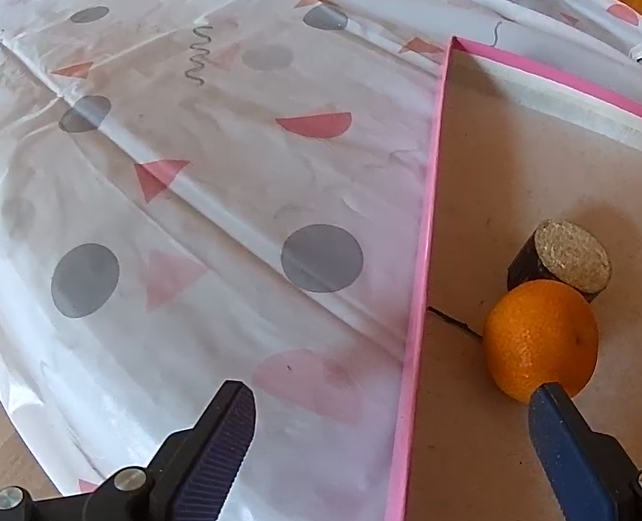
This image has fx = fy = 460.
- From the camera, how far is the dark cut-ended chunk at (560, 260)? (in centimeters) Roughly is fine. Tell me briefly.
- 15 cm, roughly.
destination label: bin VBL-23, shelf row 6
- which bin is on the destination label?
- bin VBL-23
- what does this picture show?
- a gripper's two jaws reach over a patterned table covering and a pink-rimmed box holding an orange fruit and a dark-sided chunk with a speckled tan end.
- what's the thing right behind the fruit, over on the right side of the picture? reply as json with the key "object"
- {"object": "short dark-sided chunk with a speckled tan flat end"}
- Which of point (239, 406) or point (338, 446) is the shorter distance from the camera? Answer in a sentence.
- Point (239, 406) is in front.
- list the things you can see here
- an orange citrus fruit, a dark chunk with a tan end, a pink-edged box, a patterned table cover and two gripper jaws.
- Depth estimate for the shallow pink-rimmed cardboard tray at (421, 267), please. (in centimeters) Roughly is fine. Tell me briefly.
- Looks like 14 cm.
